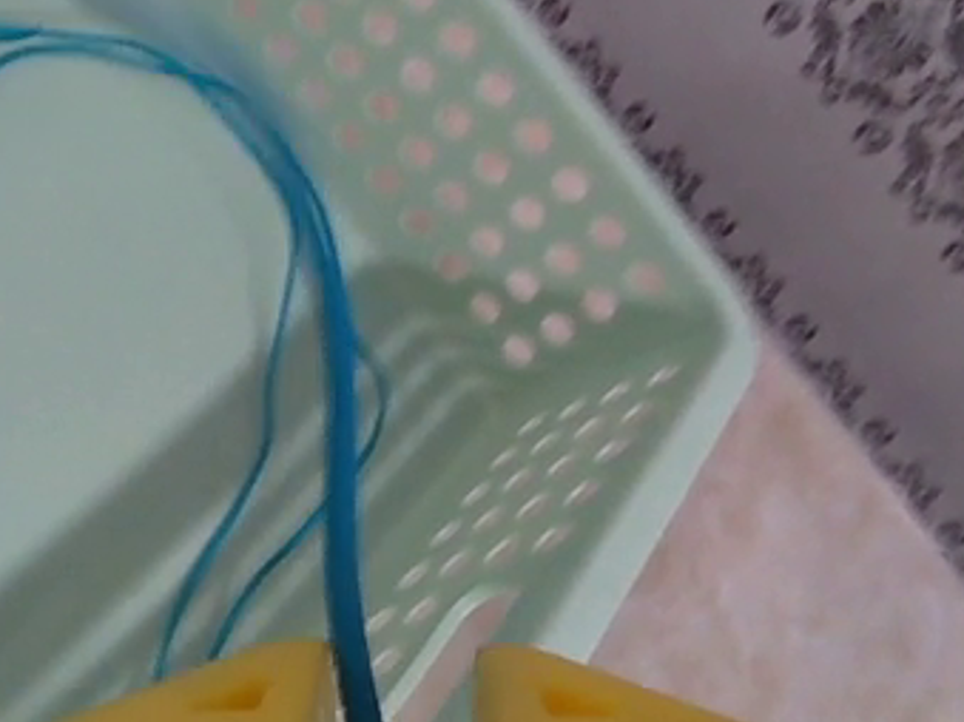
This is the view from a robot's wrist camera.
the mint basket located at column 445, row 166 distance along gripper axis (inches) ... 8.0
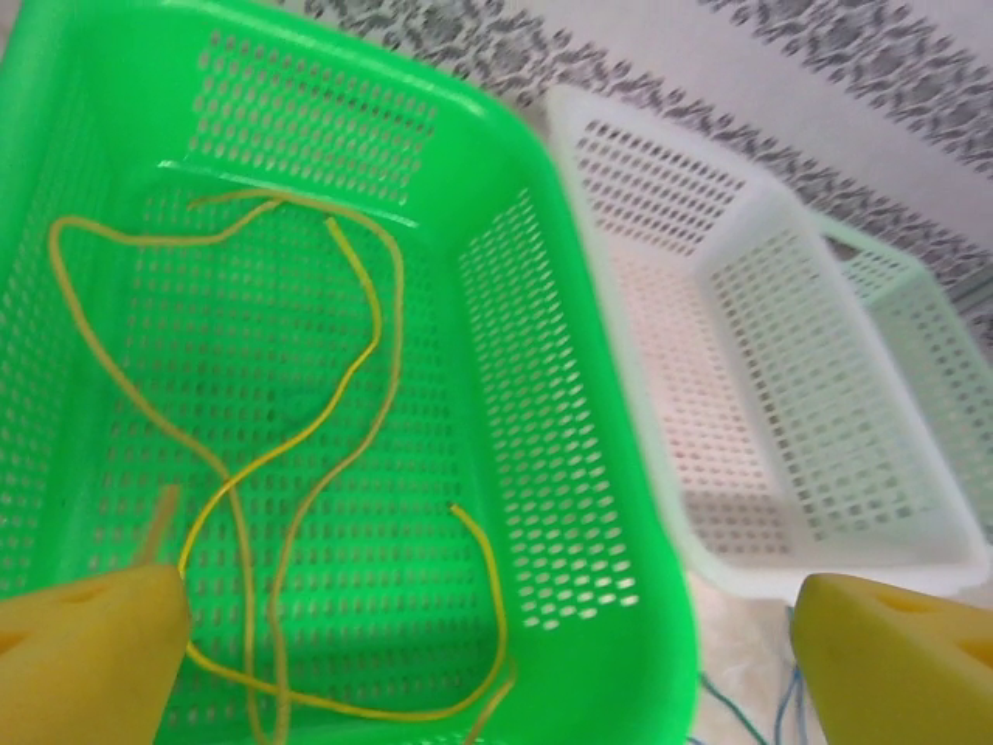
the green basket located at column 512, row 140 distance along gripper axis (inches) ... 13.2
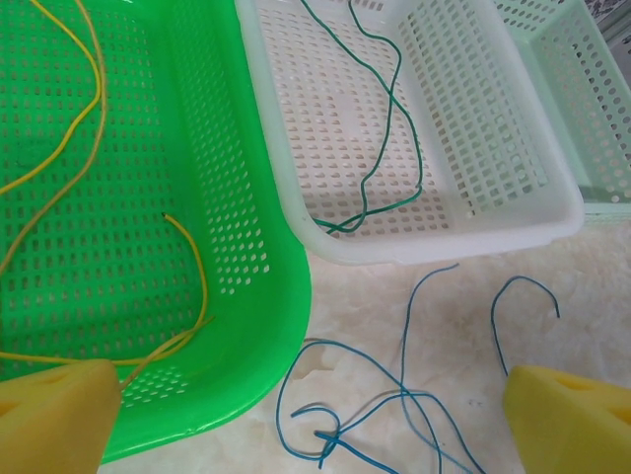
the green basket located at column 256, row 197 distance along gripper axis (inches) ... 5.4
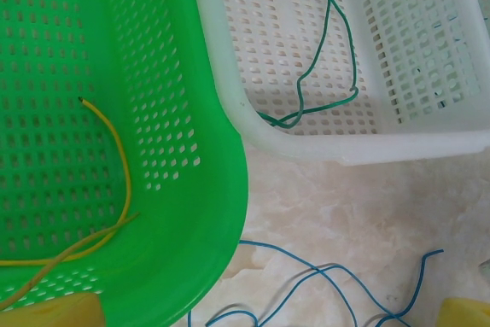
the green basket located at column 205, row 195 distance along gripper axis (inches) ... 2.6
